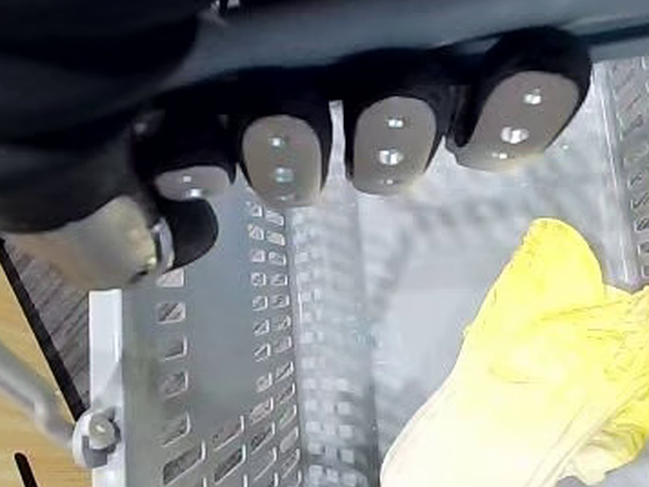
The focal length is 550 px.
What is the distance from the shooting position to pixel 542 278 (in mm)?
316

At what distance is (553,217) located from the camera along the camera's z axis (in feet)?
1.062

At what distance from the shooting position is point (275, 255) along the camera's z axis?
340 millimetres

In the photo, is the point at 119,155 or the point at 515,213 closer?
the point at 119,155

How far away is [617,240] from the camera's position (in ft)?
1.046

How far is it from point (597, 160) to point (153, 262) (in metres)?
0.294

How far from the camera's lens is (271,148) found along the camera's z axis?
0.082 m

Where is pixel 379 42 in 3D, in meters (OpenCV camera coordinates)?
(0.008, -0.028, 0.075)

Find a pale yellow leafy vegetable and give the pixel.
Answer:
(531, 389)

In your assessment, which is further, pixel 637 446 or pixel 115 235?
pixel 637 446

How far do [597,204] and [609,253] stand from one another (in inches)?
1.11

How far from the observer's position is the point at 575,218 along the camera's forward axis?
32.2 cm

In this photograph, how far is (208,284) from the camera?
249mm

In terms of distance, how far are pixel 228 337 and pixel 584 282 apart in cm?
19.5

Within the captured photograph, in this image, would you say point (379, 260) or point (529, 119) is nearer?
point (529, 119)

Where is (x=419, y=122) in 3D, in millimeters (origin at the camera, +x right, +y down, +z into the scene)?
(13, -17, 78)

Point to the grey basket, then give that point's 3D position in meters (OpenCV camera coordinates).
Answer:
(242, 458), at (-0.041, 0.106, 0.277)

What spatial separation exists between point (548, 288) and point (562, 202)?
0.167 feet

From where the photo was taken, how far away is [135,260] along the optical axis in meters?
0.086
